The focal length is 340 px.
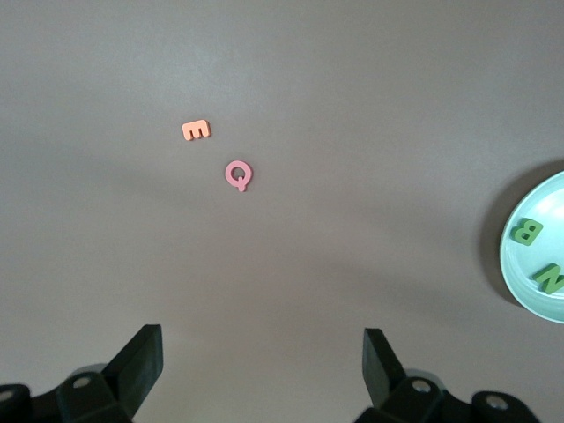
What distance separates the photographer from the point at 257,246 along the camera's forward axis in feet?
1.491

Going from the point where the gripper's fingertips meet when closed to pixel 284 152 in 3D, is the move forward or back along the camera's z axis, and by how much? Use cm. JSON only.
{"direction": "forward", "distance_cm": 26.1}

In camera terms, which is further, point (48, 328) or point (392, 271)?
point (48, 328)

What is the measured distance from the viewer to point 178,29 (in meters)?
0.404

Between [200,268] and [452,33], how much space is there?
0.421 metres

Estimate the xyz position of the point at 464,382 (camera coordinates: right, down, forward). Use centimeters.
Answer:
(25.2, 23.3, 47.4)

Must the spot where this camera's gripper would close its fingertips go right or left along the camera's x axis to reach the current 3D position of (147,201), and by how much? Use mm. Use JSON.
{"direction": "left", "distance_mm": 172}

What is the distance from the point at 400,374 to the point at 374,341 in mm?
21

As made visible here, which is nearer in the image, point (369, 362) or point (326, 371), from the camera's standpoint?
point (369, 362)

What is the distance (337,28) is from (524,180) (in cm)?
28.7

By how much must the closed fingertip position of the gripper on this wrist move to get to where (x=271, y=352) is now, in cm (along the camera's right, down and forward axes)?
(-0.8, 13.5, 32.4)

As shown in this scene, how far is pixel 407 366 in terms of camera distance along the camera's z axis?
475mm

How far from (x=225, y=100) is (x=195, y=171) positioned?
9.7 centimetres

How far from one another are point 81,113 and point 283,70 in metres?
0.265

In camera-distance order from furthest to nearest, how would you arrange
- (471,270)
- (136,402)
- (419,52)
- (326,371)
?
(326,371)
(471,270)
(419,52)
(136,402)

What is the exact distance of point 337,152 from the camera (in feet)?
1.376

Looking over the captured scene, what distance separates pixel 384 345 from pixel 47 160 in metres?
0.497

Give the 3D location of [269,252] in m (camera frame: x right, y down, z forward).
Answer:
(-0.021, 0.049, 0.455)

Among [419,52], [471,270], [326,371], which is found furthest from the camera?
[326,371]

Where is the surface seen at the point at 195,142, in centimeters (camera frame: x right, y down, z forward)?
(-11.3, -9.2, 43.2)

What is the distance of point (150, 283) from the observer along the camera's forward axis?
0.480 metres

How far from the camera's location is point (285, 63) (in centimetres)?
40.2

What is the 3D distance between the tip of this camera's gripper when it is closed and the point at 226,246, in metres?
0.302

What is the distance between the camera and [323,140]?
418 millimetres

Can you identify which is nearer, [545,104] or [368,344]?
[368,344]

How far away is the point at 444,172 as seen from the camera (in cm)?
41.4

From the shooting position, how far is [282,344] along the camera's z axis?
1.587 ft
